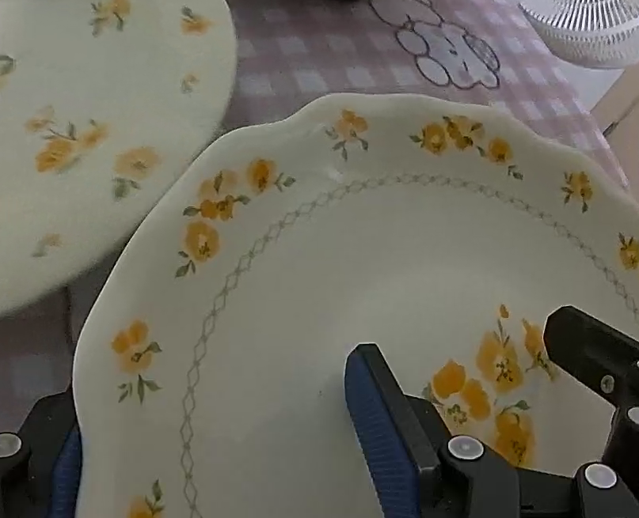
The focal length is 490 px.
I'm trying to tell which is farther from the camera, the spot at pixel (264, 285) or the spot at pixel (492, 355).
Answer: Measured from the camera, the farther of the spot at pixel (264, 285) and the spot at pixel (492, 355) is the spot at pixel (492, 355).
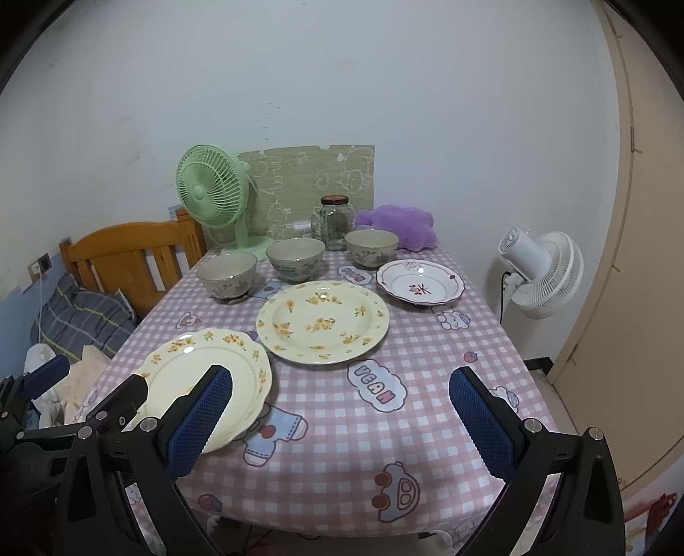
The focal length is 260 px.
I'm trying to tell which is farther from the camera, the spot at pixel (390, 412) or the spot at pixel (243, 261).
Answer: Measured from the camera, the farther of the spot at pixel (390, 412) and the spot at pixel (243, 261) is the spot at pixel (243, 261).
